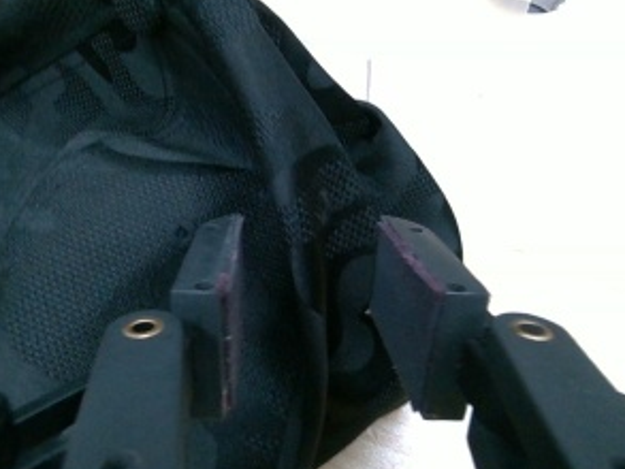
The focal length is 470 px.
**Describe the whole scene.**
A dark, crumpled piece of mesh-textured fabric with a patterned look lies on a bright white surface. Two dark gripper jaws reach in from the bottom of the view, on either side of a fold in the fabric. A small part of another object shows at the top right edge.

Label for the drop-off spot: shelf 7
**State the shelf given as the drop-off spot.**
shelf 7

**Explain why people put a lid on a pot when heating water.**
A lid keeps heat and steam in, so the water boils faster.

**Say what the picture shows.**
The picture shows a gripper's two jaws open over dark, rumpled fabric on a white surface.

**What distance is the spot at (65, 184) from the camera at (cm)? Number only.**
12.1

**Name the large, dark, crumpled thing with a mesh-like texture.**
a piece of patterned fabric

